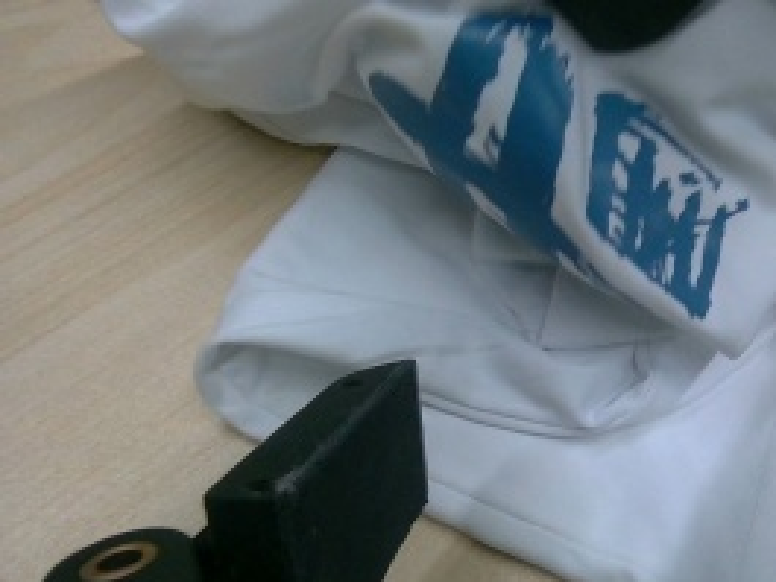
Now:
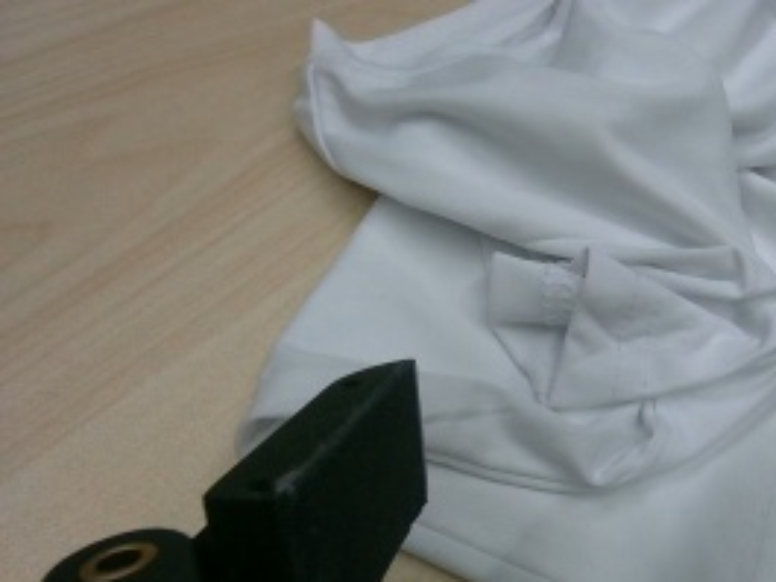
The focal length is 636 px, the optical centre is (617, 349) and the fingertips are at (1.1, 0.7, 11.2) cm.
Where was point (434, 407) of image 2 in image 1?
[414, 342]
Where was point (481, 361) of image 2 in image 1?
[465, 295]
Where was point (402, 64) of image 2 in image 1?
out of view
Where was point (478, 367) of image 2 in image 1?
[462, 301]
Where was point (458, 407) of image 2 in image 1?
[440, 343]
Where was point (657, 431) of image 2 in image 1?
[651, 374]
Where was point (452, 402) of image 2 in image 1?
[434, 336]
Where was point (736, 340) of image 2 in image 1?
[729, 293]
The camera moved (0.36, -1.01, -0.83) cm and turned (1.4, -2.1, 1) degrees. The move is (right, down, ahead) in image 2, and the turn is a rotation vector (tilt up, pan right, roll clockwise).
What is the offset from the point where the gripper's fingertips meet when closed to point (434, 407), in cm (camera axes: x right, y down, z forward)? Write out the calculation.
Match in image 1: (414, 342)
Lens distortion: small
Without the rotation = (414, 342) rotated by (-1.4, 2.1, -1) degrees = (439, 361)
Parallax in y = 361 - 407 = -46 px
Pixels from centre = 361 - 349 = 12 px
Depth = (focal length × move down - pixels from centre × move ahead) / parallax = (636 × (-1.01) - 12 × (-0.83)) / (-46) = (-642.36 - (-9.96)) / (-46) = -632.4 / (-46) = 13.7 cm
Right of the camera = (x - centre x) × depth / focal length = (434 - 617) × 13.7 / 636 = -3.9 cm
Down from the camera = (y - centre y) × depth / focal length = (407 - 349) × 13.7 / 636 = 1.2 cm
From the fingertips = (right, down, depth) - fingertips = (-3.9, 1.2, 13.7) - (1.1, 0.7, 11.2) = (-5.0, 0.5, 2.5) cm
Is that point where the fingertips would close? no
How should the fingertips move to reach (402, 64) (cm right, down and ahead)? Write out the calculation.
Match in image 1: out of view, so can't triangulate
Depth ≈ 19.5 cm
Right of the camera = (x - centre x) × depth / focal length = (402 - 617) × 19.5 / 636 = -6.6 cm
Down from the camera = (y - centre y) × depth / focal length = (64 - 349) × 19.5 / 636 = -8.7 cm
From the fingertips = (right, down, depth) - fingertips = (-6.6, -8.7, 19.5) - (1.1, 0.7, 11.2) = (-7.7, -9.4, 8.3) cm
Is that point where the fingertips would close? no
